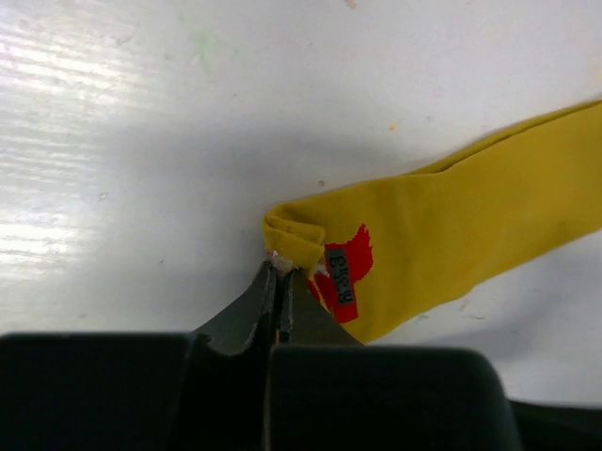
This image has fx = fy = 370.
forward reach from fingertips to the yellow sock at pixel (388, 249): 3 cm.
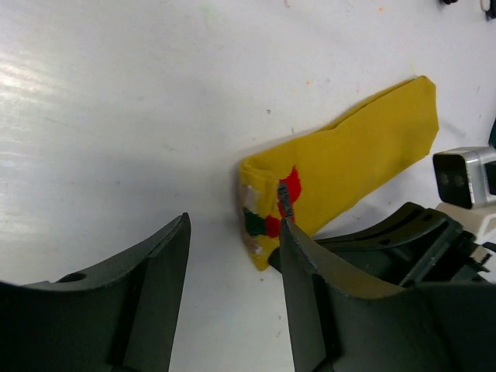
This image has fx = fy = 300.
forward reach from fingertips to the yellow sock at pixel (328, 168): 9 cm.
